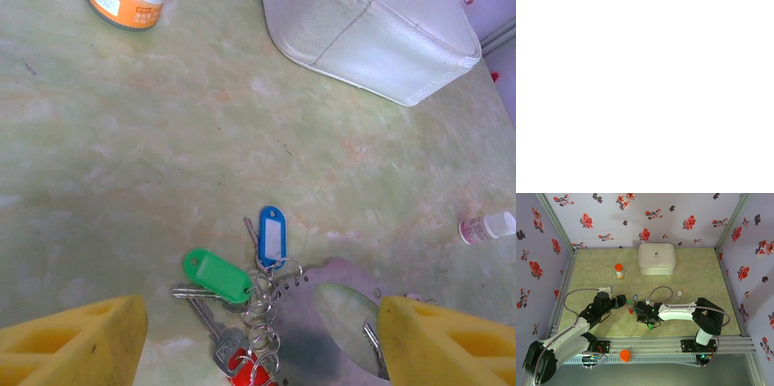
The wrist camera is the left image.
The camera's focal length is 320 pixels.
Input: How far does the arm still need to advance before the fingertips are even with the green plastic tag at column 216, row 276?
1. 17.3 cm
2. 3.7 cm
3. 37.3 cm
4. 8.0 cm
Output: 4
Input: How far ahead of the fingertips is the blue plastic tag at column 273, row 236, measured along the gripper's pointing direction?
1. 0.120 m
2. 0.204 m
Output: 1
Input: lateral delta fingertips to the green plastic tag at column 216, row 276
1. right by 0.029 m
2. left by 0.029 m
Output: 2
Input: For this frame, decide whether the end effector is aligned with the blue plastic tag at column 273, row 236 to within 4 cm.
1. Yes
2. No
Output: 2
